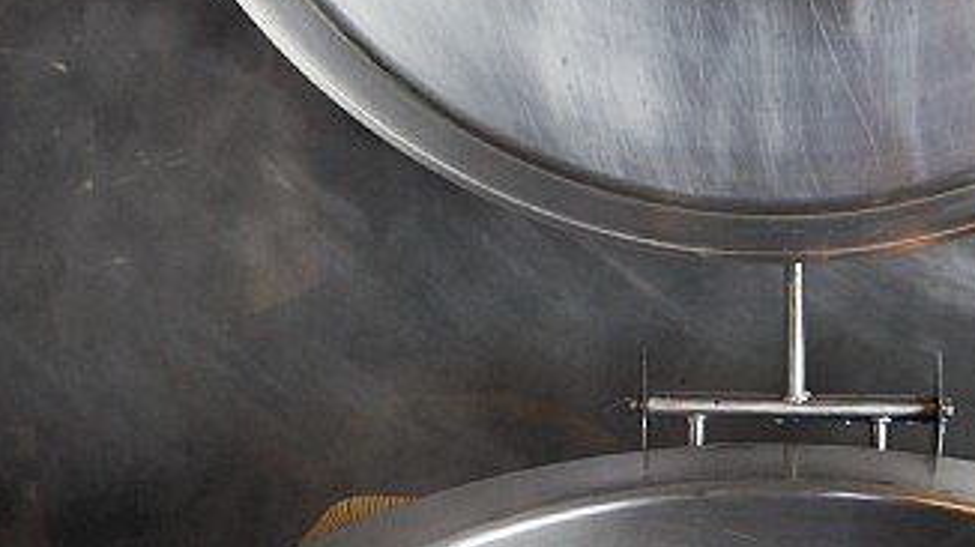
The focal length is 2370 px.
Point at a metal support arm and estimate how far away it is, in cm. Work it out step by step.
Location: (800, 396)
Endpoints: (641, 393), (949, 402)
Size in pixels = √((949 - 641)² + (402 - 393)²) = 308 px
Physical size ≈ 17.7 cm
Distance from the camera = focal length · physical size / size in pixels = 2370 · 17.7 / 308 = 136.2 cm
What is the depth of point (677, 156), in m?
1.322
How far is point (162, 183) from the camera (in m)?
1.484
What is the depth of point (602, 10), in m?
1.293
